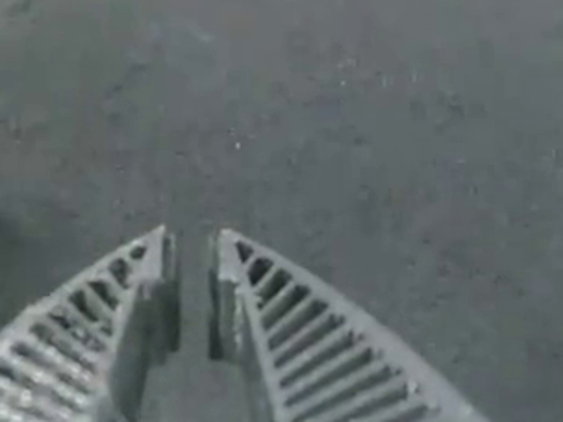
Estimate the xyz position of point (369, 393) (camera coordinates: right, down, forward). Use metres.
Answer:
(0.010, 0.021, 0.101)

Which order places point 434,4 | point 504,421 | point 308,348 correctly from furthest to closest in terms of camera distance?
point 434,4
point 504,421
point 308,348

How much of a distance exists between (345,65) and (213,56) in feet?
0.16

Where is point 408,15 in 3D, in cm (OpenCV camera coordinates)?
(4.9, -7.5, 31.5)

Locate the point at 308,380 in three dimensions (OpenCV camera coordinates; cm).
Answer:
(0.3, 2.0, 10.4)

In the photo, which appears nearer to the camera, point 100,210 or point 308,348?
point 308,348

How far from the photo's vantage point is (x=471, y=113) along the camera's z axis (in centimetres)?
28.4

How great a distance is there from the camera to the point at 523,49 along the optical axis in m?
0.30

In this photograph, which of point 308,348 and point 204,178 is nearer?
point 308,348

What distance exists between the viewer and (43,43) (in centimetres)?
32.2

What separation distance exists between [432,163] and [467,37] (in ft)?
0.20

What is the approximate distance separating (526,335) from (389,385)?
147 millimetres

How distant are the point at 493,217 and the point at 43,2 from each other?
7.92 inches

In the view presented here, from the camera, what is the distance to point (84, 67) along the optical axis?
313mm

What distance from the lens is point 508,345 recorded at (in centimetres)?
23.6

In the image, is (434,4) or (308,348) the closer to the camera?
(308,348)

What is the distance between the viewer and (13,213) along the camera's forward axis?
0.28 metres

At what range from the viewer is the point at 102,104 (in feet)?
0.98

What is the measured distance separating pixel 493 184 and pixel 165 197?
0.11 meters

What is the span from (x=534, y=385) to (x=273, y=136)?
0.12 m

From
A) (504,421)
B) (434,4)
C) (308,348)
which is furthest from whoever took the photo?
(434,4)

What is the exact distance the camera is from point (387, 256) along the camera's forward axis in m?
0.25

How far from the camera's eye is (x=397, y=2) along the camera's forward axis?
1.048 feet
